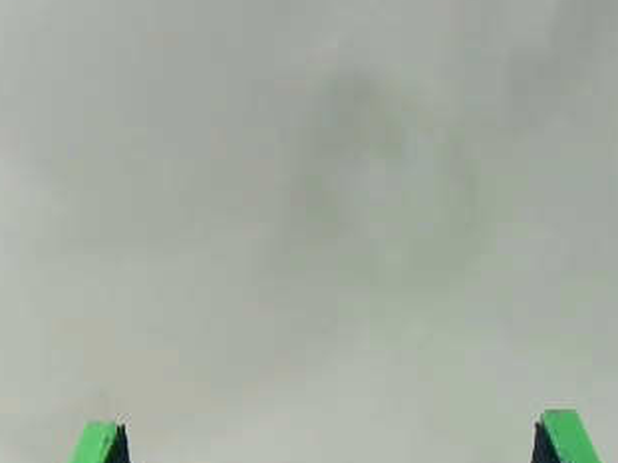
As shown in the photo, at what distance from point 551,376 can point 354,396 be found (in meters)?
0.09

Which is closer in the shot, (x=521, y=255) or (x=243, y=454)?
(x=521, y=255)

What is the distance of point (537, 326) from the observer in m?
0.31

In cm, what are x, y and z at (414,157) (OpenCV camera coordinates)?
(4.5, -3.1, 30.5)

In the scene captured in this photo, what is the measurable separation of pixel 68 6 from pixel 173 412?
0.20m

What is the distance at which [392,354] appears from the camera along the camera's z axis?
319 mm

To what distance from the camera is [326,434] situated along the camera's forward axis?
0.33 meters

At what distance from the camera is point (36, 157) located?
1.048 ft

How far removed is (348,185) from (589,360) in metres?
0.14

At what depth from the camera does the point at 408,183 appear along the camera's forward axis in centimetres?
30.7

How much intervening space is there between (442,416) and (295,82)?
16.4 cm

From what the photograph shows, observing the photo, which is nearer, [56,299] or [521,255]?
[521,255]

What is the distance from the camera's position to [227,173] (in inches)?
12.31

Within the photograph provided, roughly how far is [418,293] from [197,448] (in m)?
0.13

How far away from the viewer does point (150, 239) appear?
32.0 cm

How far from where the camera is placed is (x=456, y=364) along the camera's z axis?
317mm

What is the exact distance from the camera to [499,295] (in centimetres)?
31.1

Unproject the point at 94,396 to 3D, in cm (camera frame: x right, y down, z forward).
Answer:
(-10.5, 8.0, 33.4)

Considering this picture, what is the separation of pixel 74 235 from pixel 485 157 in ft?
0.62

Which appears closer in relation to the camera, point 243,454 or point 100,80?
point 100,80

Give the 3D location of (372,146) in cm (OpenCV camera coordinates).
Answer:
(2.7, -3.6, 30.6)
